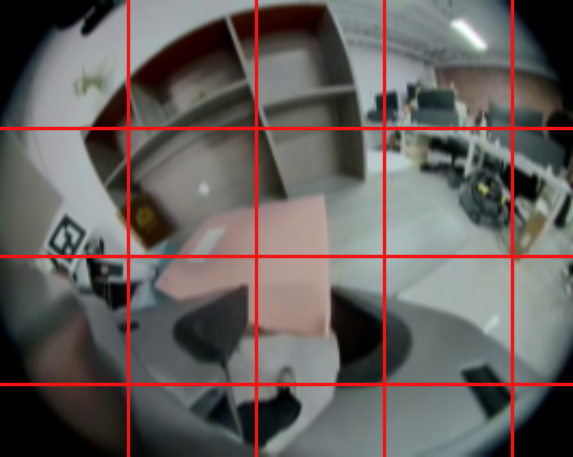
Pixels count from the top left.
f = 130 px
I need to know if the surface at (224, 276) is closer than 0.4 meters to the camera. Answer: yes
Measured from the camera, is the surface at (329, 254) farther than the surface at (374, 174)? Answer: no
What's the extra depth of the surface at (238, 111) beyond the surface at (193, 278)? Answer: 0.179 meters
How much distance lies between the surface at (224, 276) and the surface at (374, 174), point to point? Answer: 0.511 meters
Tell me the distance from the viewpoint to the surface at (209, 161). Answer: 0.407 meters
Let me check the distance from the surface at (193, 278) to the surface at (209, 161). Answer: 0.421 meters
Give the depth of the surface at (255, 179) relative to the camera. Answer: 0.479 meters
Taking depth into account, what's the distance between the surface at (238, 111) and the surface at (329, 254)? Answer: 0.472 meters
